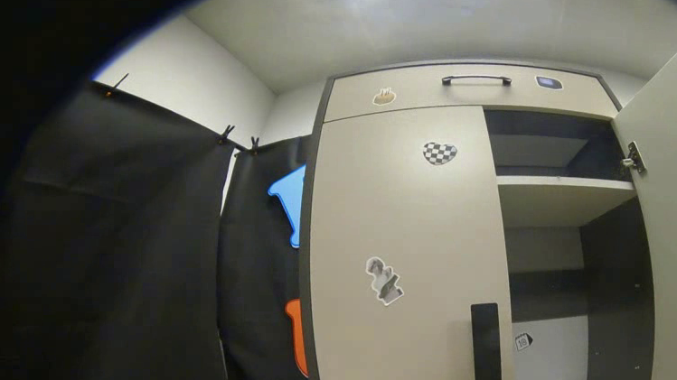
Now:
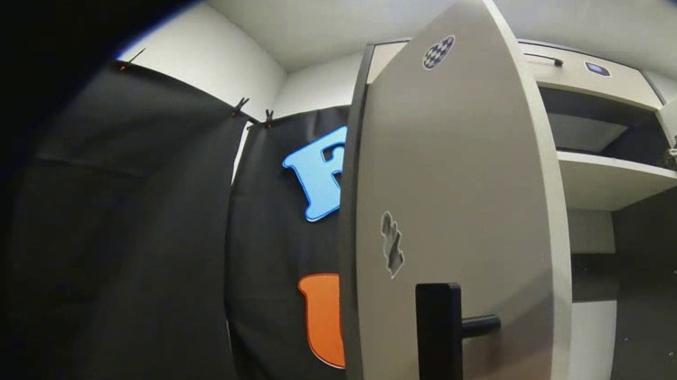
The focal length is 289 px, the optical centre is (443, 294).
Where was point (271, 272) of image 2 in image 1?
[260, 295]
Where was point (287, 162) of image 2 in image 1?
[272, 190]
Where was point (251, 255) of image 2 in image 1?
[242, 280]
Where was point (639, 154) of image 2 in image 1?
[598, 168]
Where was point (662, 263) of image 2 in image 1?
[625, 276]
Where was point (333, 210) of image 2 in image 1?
hidden
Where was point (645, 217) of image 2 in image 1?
[608, 232]
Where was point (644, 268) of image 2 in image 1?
[608, 282]
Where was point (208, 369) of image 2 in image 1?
out of view
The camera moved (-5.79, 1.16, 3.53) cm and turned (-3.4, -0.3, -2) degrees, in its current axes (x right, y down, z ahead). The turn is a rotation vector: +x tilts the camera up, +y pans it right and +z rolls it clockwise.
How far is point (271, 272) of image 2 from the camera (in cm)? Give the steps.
Same point in image 1: (260, 295)
Lens distortion: too large to triangulate
Depth ≈ 71.4 cm
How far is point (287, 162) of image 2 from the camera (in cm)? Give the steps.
Same point in image 1: (272, 190)
Lens distortion: too large to triangulate
Depth ≈ 72.5 cm
